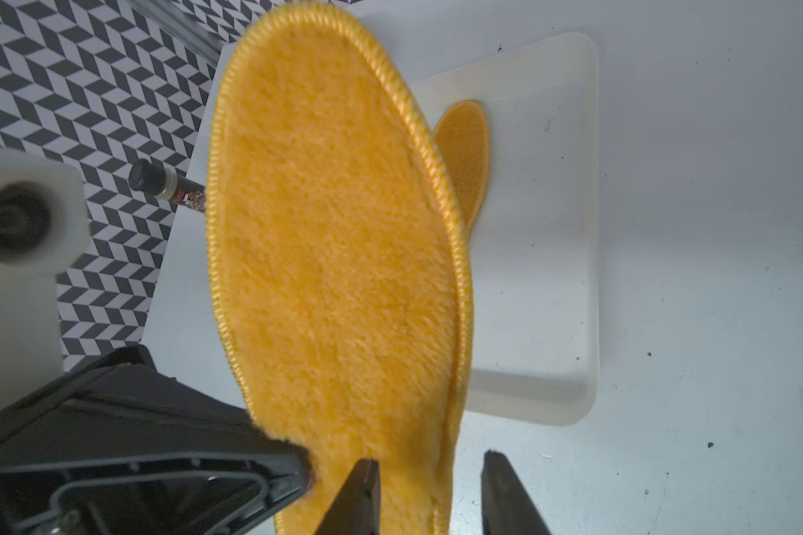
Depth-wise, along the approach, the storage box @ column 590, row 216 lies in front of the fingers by 197 mm.
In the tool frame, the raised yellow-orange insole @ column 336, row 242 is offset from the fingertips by 20 mm left, 50 mm up and 29 mm forward.
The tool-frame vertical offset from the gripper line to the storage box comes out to 2 mm up.
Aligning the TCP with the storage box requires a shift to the right.
